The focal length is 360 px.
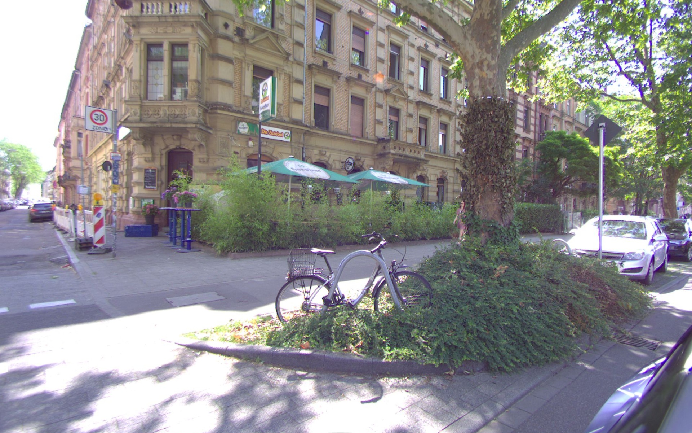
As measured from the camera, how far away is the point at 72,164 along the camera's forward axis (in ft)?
107

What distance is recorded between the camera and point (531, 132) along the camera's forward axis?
34675 millimetres

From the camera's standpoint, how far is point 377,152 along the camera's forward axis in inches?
818

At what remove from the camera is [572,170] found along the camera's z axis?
2342 cm

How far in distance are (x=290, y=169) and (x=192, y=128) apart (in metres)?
4.59

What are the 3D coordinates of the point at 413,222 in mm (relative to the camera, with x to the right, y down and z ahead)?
(2822, 397, 14058)

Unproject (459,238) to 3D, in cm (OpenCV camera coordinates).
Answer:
(184, 39, 556)

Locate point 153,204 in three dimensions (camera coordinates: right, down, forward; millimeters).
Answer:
(-7744, -326, 14759)

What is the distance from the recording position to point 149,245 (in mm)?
11343

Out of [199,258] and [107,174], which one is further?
[107,174]

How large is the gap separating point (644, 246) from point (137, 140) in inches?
642

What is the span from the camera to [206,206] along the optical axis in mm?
11428

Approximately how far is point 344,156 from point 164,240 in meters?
9.91

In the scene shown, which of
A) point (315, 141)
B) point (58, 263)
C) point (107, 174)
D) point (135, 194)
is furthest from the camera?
point (107, 174)

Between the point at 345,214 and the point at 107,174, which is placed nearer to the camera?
the point at 345,214

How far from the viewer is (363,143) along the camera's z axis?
66.1ft

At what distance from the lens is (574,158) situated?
23.9 meters

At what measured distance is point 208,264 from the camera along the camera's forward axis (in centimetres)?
824

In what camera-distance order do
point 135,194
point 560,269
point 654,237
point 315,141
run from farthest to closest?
point 315,141
point 135,194
point 654,237
point 560,269

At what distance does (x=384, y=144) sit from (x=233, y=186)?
12238 millimetres

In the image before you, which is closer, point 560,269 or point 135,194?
point 560,269

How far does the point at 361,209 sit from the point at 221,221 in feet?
14.7

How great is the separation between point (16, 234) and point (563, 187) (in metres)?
32.9
